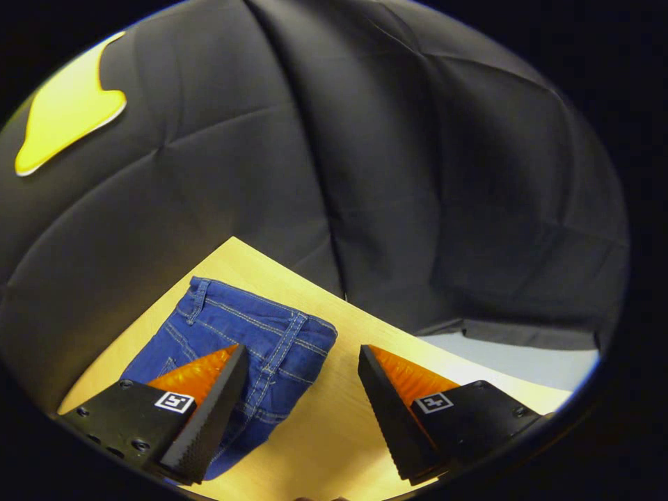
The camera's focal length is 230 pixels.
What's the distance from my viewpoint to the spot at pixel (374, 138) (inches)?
14 in

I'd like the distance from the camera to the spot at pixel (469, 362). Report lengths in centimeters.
17 cm

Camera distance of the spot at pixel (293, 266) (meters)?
0.50 m

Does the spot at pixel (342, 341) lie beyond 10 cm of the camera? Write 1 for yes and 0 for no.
1

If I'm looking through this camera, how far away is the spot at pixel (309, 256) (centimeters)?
52 cm

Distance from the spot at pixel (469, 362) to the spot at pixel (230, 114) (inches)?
19 in

